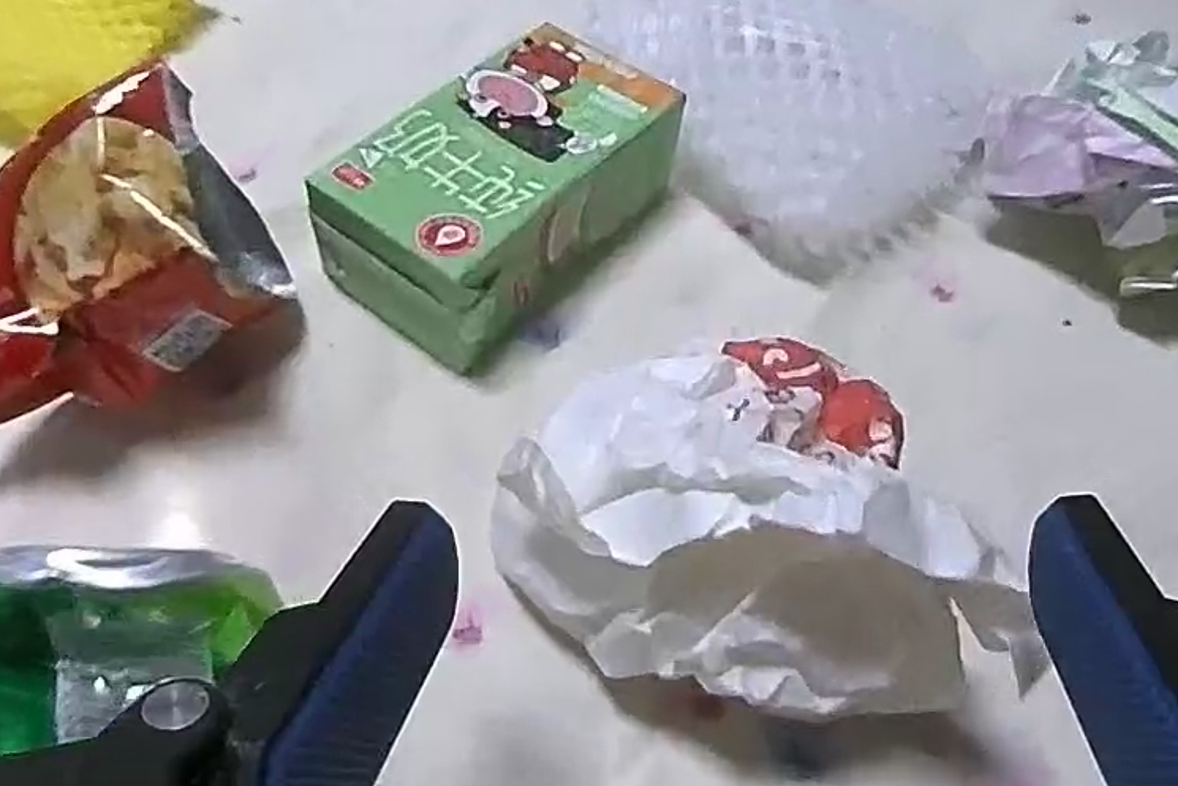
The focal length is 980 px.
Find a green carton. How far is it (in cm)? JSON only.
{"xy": [498, 209], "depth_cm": 20.7}
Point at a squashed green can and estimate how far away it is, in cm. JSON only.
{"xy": [103, 644], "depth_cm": 12.0}
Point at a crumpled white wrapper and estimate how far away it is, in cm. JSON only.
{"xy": [767, 565], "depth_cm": 13.0}
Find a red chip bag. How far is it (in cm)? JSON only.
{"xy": [111, 249], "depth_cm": 16.0}
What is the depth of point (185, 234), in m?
0.17
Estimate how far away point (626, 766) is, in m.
0.16
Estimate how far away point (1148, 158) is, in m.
0.23
